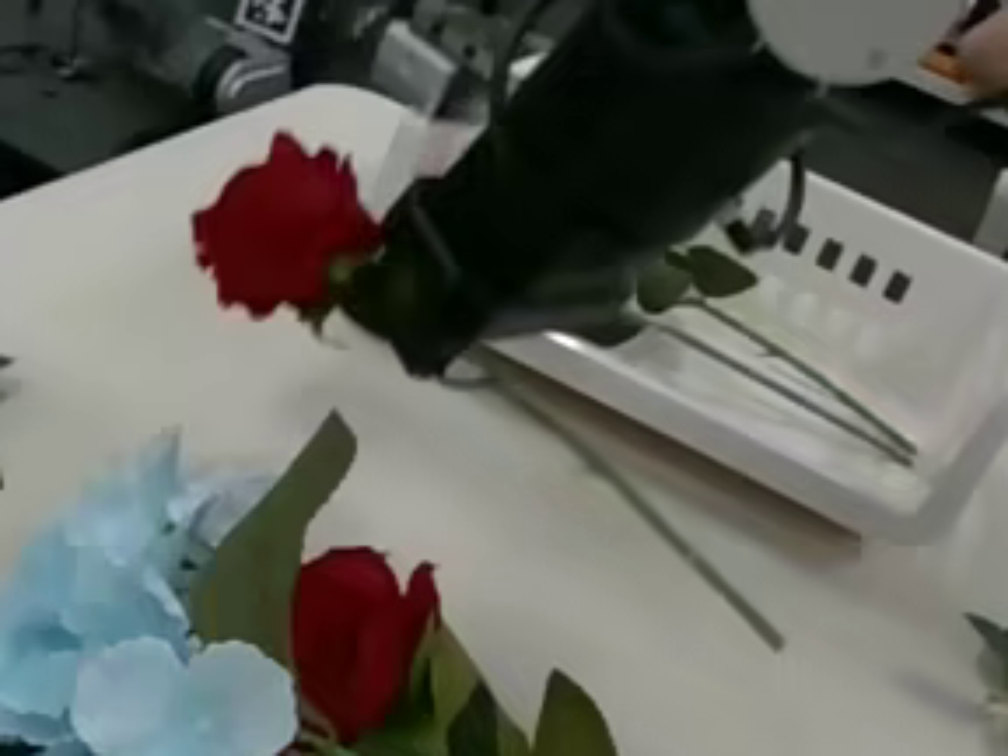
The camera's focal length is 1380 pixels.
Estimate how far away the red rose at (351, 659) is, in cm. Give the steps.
Real span ≈ 6.4 cm
Edges: (333, 729), (380, 553)
Span in the image = √((380 - 333)² + (729 - 553)²) = 182 px
Distance from the camera = focal length × real span / span in the image = 1380 × 6.4 / 182 = 48.5 cm
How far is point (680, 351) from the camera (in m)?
0.884
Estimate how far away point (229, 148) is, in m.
0.939
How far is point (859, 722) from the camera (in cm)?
62.2
